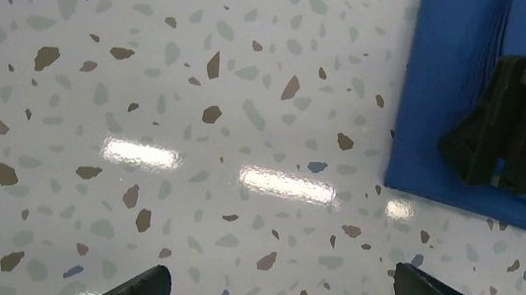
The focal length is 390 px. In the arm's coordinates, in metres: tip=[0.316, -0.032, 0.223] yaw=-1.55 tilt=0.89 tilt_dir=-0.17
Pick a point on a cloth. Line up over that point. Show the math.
Cloth: pixel (482, 13)
Where the gripper would land: (236, 237)
Gap right in the image: about 0.254 m
Gap up in the image: about 0.239 m
Image right, in the arm's axes = (cos(yaw), sin(yaw)) = (cos(-1.55), sin(-1.55)) = (0.021, -1.000)
Image up, in the arm's axes = (-sin(yaw), cos(yaw)) = (1.000, 0.021)
Move = gap right * image right + gap up * image up = 0.254 * (0.021, -1.000) + 0.239 * (1.000, 0.021) = (0.244, -0.249) m
New position = tip + move = (0.316, -0.032) + (0.244, -0.249) = (0.560, -0.281) m
Distance to move = sqrt(0.244^2 + (-0.249)^2) = 0.349 m
Lined up before moving (within 0.02 m)? 0.349 >= 0.02, so no
